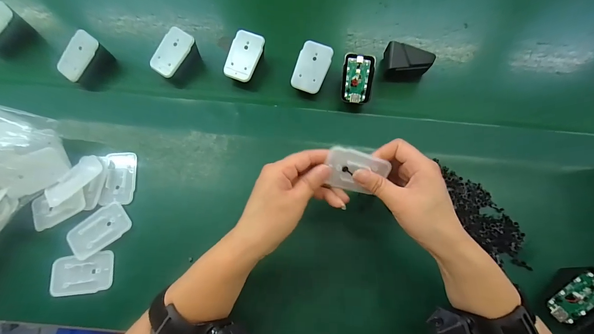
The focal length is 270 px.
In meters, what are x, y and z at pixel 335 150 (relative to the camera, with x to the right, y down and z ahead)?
(0.038, -0.016, 0.268)

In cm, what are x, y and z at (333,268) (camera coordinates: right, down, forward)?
(4.8, 13.2, 35.2)

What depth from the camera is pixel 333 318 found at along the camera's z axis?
341 mm

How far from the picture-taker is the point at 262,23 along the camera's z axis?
2.315ft

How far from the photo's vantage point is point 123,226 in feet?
1.087

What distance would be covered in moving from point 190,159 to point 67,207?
151 mm

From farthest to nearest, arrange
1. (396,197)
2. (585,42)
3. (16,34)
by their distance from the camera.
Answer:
(585,42), (16,34), (396,197)

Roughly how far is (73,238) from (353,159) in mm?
338

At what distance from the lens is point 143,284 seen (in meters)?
0.318

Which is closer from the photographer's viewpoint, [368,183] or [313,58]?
[368,183]

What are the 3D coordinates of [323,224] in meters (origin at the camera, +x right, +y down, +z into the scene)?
(0.034, 0.076, 0.356)

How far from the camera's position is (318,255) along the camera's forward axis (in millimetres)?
355

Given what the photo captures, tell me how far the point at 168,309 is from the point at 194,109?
0.841 feet

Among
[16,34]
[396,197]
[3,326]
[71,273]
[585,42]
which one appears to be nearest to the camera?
[396,197]

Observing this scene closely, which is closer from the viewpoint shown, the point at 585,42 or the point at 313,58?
the point at 313,58

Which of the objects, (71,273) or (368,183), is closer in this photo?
(368,183)

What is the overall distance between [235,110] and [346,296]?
28.9cm

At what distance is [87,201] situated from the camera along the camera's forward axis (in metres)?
0.331

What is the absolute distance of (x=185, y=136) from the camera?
1.216ft

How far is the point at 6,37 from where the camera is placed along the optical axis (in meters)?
0.392

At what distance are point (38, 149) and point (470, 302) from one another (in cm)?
49.3

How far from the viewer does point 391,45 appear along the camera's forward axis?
1.260 feet

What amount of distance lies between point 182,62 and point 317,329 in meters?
0.399
